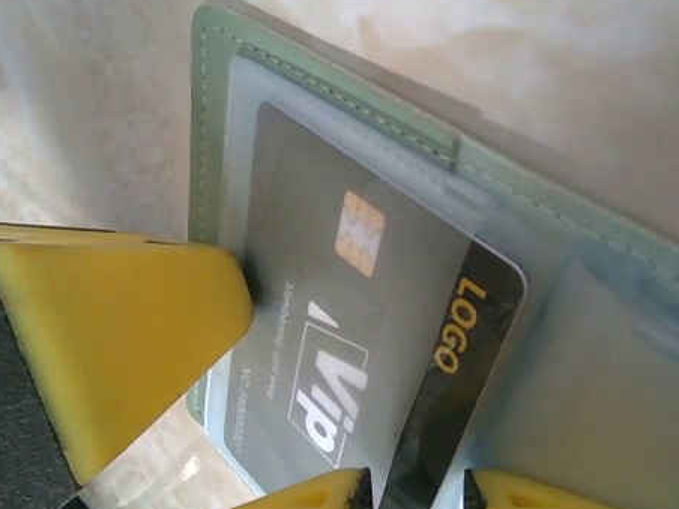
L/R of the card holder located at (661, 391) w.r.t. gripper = Right.
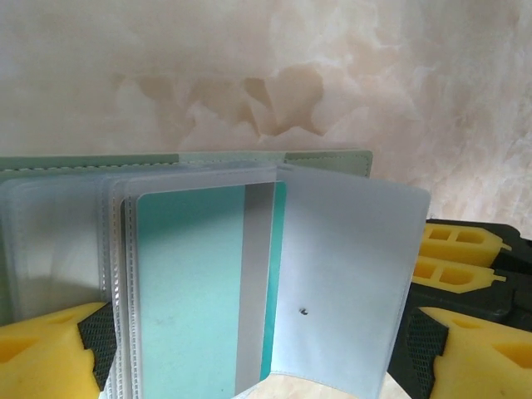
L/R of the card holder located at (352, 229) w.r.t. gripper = Right.
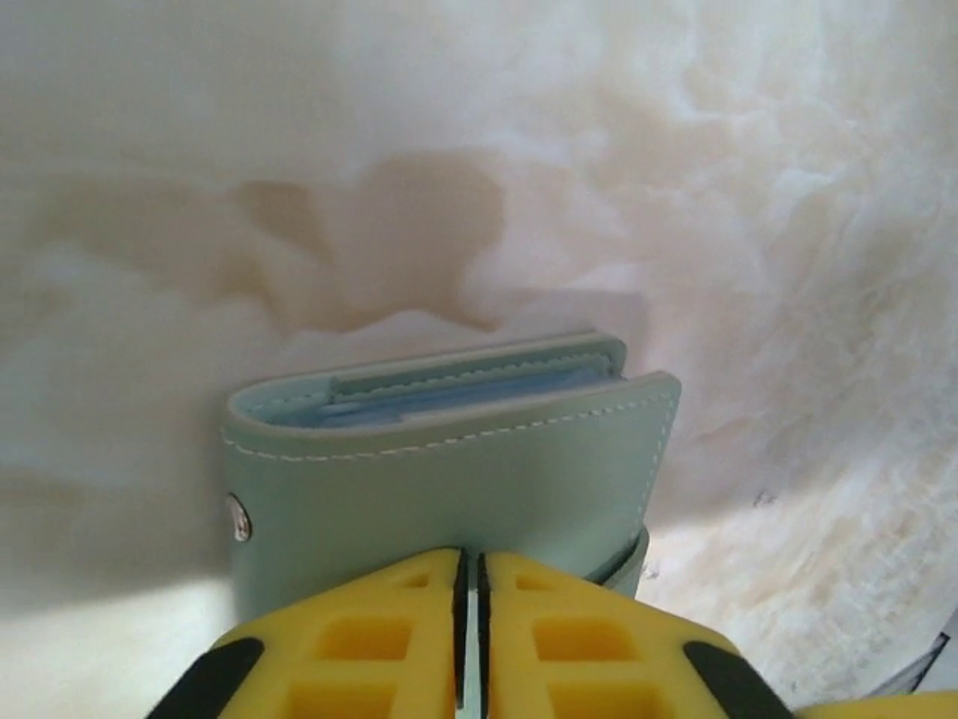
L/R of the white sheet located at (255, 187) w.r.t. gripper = Left.
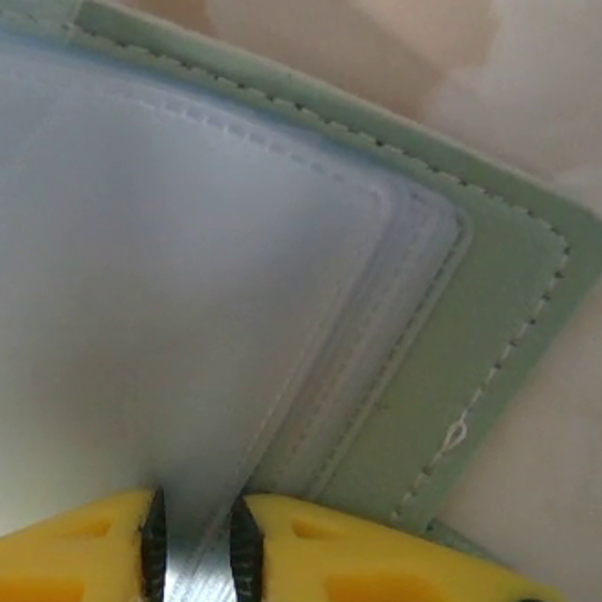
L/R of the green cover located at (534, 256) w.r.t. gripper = Right.
